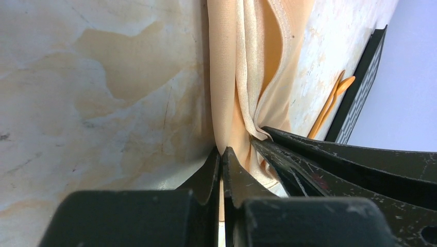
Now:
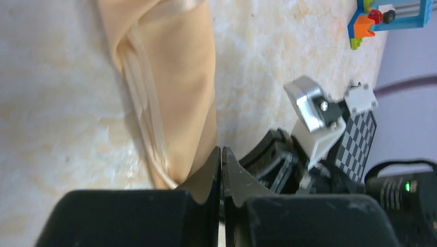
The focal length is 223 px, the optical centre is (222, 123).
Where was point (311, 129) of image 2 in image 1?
out of view
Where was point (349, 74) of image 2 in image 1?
[377, 14]
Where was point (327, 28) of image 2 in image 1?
out of view
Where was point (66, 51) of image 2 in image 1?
out of view
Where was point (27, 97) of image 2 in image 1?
out of view
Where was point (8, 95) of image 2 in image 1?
out of view
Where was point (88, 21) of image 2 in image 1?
out of view
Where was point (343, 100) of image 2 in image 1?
moved
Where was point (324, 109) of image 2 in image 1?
out of view
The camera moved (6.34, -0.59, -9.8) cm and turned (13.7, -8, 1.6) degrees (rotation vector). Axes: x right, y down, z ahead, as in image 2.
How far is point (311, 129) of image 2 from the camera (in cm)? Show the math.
In image 1: out of view, so can't triangulate
Depth by eye ~ 18.7 cm
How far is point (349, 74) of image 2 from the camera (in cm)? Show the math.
In image 1: (377, 14)
Lens distortion: small
With the camera's turn undone = (377, 14) rotated by (-13.7, 8, -1.6) degrees = (409, 62)
Parallax in x = 409 - 349 = 60 px
Pixels from centre = 409 - 222 = 187 px
Depth = (focal length * move right - pixels from centre * move ahead) / parallax = (223 * 6.34 - 187 * (-9.8)) / 60 = (1413.82 - (-1832.6)) / 60 = 3246.42 / 60 = 54.1 cm
